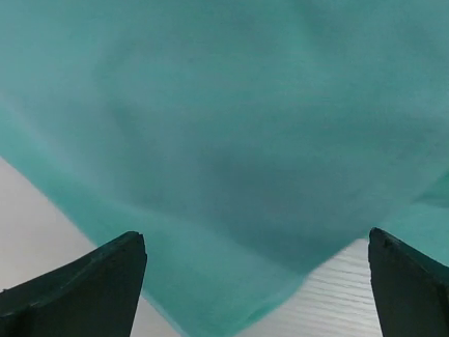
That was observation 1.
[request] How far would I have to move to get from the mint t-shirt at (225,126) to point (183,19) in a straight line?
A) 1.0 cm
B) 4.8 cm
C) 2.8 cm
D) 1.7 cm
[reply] B
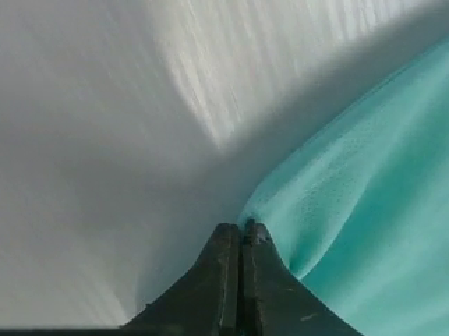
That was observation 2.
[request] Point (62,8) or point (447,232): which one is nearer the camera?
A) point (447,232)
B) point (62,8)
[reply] B
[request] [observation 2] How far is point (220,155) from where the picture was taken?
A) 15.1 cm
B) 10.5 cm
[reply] A
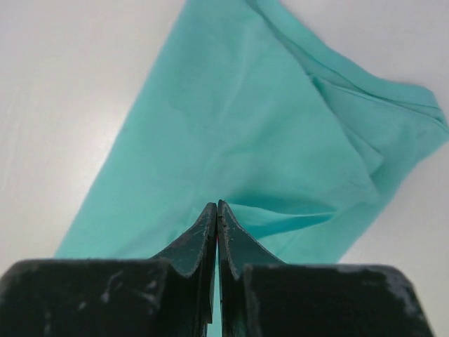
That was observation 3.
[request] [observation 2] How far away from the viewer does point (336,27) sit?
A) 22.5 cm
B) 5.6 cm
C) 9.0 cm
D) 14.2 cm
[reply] D
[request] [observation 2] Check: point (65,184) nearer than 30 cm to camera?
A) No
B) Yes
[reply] B
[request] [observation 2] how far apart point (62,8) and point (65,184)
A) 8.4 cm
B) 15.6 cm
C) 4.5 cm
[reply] C
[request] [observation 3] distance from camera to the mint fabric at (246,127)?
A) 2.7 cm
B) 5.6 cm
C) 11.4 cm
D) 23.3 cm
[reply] D
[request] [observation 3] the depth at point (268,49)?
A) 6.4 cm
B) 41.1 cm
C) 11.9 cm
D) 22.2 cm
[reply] D
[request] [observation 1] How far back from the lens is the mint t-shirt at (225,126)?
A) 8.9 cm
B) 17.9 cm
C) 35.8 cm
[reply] B
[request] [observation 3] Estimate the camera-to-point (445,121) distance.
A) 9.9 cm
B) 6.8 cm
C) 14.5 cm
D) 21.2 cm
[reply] D
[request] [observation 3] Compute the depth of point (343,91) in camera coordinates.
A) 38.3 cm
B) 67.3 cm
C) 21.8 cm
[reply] C
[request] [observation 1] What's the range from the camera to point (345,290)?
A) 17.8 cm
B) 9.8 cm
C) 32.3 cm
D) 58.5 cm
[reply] A
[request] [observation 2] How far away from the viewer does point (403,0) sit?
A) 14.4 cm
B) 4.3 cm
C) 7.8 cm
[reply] A
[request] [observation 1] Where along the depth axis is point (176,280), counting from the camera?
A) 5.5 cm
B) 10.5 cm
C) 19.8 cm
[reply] C
